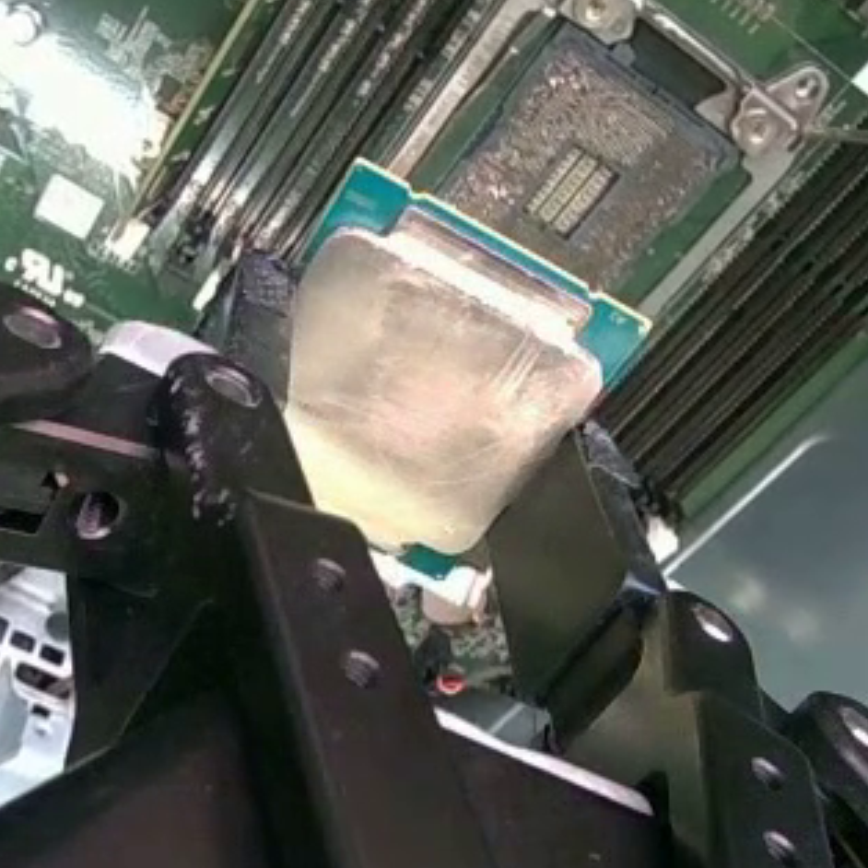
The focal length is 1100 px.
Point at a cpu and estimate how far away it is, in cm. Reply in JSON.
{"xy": [435, 374], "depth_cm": 14.4}
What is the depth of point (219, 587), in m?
0.089
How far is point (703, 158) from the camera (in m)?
0.245
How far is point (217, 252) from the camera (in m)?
0.257
